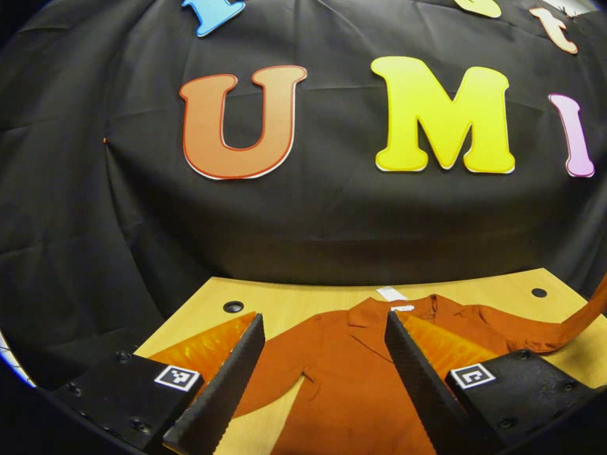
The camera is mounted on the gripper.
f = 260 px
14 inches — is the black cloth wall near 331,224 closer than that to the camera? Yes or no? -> No.
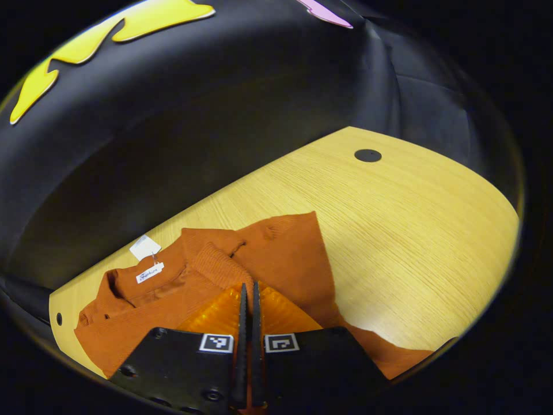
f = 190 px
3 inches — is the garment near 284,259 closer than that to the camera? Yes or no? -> No.
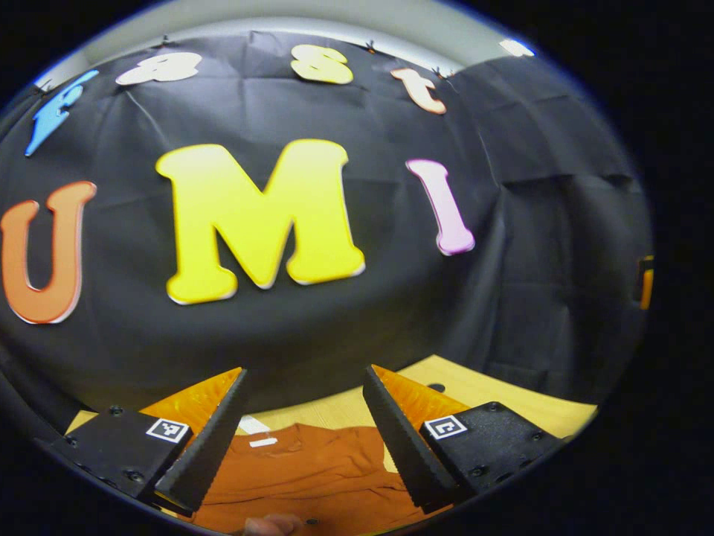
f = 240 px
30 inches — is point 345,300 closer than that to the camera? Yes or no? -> Yes.
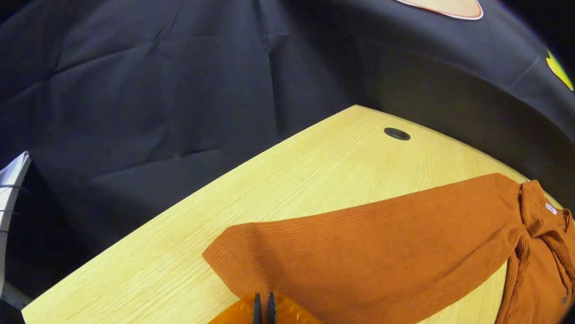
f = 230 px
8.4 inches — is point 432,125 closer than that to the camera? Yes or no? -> No.
